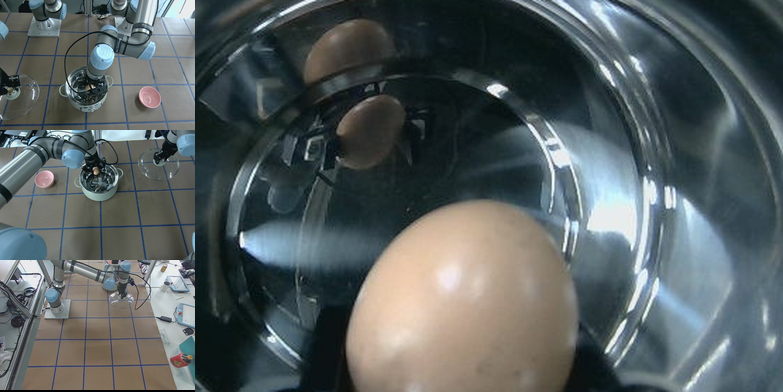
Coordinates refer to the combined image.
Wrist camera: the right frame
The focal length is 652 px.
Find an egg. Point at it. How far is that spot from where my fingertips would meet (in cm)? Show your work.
Where the fingertips would meet: pixel (445, 342), depth ≈ 16.0 cm
Egg: pixel (463, 333), depth ≈ 11.9 cm
Forward = object depth − fingertip depth = 11.9 − 16.0 = -4.1 cm
Right of the fingertips ≈ 0.0 cm
Down from the fingertips ≈ -1.7 cm
Straight-line distance = √(forward² + right² + down²) = √((-4.1)² + 0.0² + (-1.7)²) = 4.4 cm
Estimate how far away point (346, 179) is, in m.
0.24
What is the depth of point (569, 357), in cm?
12.7
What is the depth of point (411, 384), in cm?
11.9
